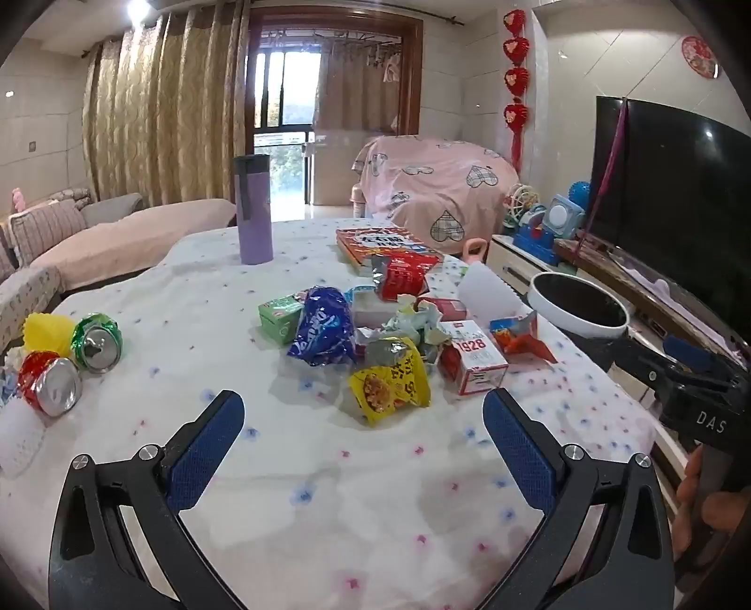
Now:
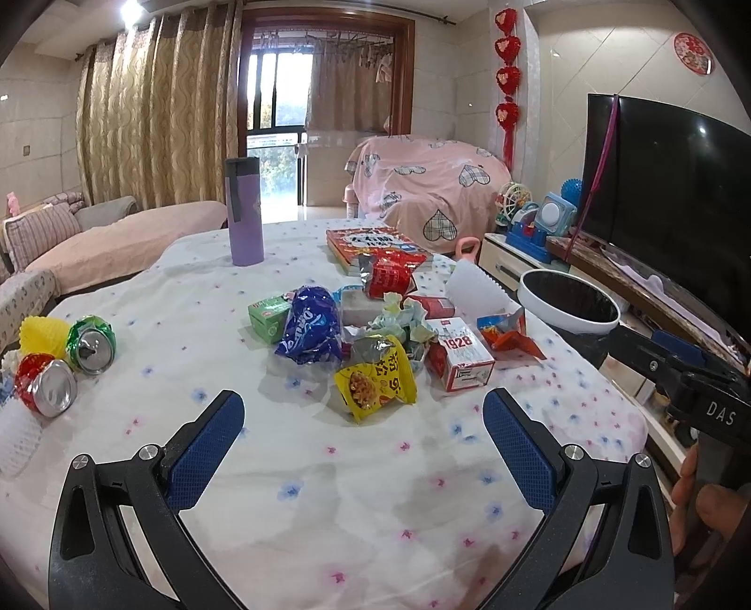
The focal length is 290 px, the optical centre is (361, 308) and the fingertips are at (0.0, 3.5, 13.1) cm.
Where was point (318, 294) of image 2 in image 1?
[332, 295]
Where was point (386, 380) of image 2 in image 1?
[401, 384]
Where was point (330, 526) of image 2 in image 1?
[343, 530]
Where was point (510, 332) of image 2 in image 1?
[523, 335]
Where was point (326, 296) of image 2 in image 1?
[339, 296]
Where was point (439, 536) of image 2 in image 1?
[451, 541]
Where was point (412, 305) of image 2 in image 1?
[427, 307]
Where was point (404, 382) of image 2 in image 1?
[418, 385]
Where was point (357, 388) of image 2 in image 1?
[371, 391]
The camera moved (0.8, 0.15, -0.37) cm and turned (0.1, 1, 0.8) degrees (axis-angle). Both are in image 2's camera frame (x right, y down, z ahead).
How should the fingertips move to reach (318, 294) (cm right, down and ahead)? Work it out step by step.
Match in image 1: (332, 295)
Lens distortion: small
With the camera's turn undone = (332, 295) rotated by (-0.1, -1, -0.8) degrees = (327, 296)
Shift in x = 327 - 318 = 9 px, too small to triangulate
Estimated depth ≈ 29.5 cm
Right of the camera = (x - centre x) × depth / focal length = (318 - 361) × 29.5 / 290 = -4.4 cm
Down from the camera = (y - centre y) × depth / focal length = (294 - 308) × 29.5 / 290 = -1.4 cm
From the fingertips = (right, down, depth) - fingertips = (-4.4, -1.4, 29.5) - (0.0, 3.5, 13.1) = (-4.4, -4.9, 16.4) cm
Between the fingers? no
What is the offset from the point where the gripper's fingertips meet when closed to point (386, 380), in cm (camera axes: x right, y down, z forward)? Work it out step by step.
Match in image 1: (401, 384)
Lens distortion: small
With the camera's turn undone = (401, 384) rotated by (-0.1, -1, -0.8) degrees = (397, 384)
Shift in x = 397 - 386 = 11 px
Pixels from centre = 397 - 361 = 36 px
Depth = (focal length × move right - pixels from centre × move ahead) / shift = (290 × 0.8 - 36 × (-0.37)) / 11 = (232 - (-13.32)) / 11 = 245.32 / 11 = 22.3 cm
Right of the camera ≈ 1.9 cm
Down from the camera ≈ 5.8 cm
From the fingertips = (right, down, depth) - fingertips = (1.9, 5.8, 22.3) - (0.0, 3.5, 13.1) = (1.9, 2.3, 9.2) cm
Between the fingers? no
